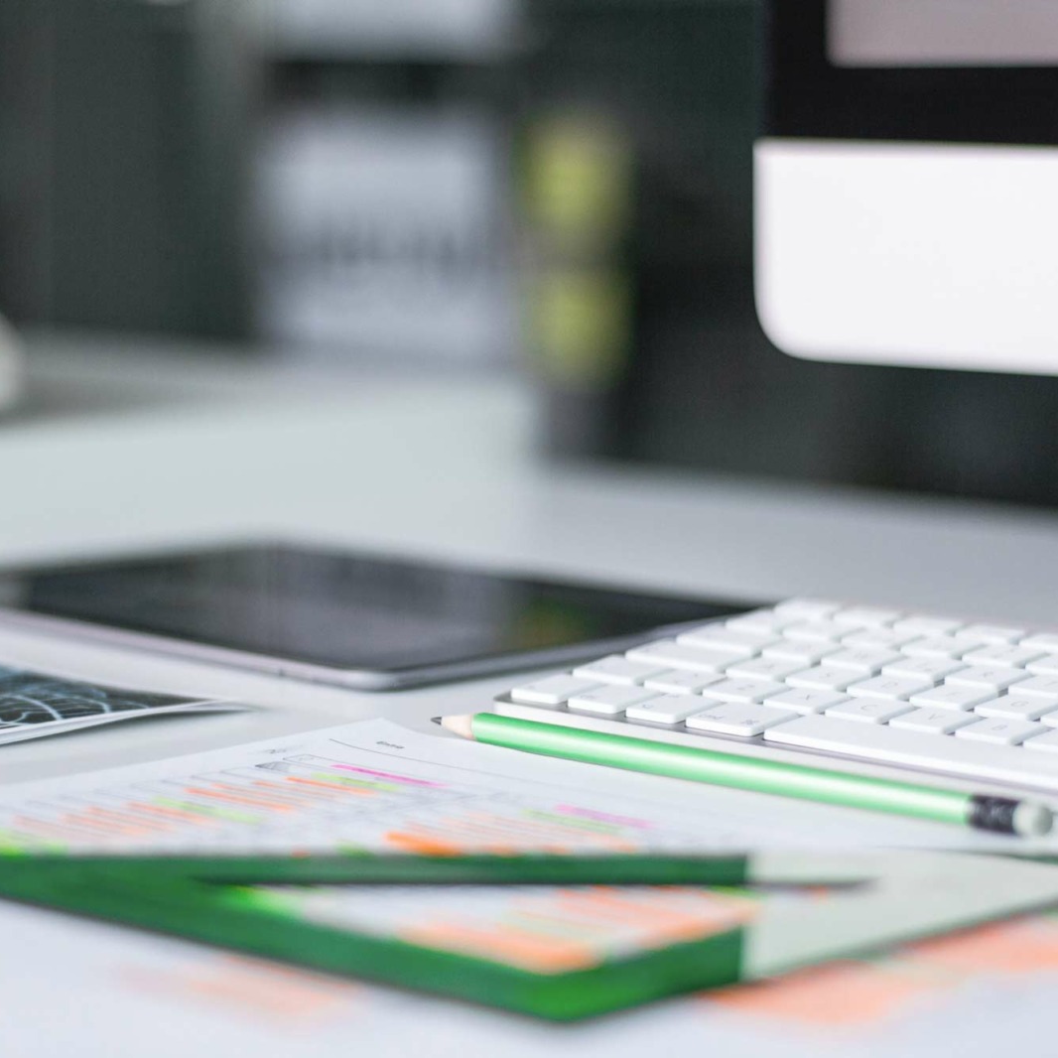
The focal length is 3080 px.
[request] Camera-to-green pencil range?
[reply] The camera sees the green pencil at a depth of 73.8 cm.
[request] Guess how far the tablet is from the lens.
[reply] The estimated depth of the tablet from the camera is 96.2 cm.
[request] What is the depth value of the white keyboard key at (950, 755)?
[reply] The white keyboard key at (950, 755) is at a depth of 73.3 cm.
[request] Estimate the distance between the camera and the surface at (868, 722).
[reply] The surface at (868, 722) appears at a camera distance of 76.0 cm.
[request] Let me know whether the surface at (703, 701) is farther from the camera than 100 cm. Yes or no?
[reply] no
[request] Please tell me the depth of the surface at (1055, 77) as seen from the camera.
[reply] The z-distance from the camera to the surface at (1055, 77) is 91.5 cm.
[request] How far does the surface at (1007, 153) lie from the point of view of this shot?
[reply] The range from the camera to the surface at (1007, 153) is 92.7 cm.
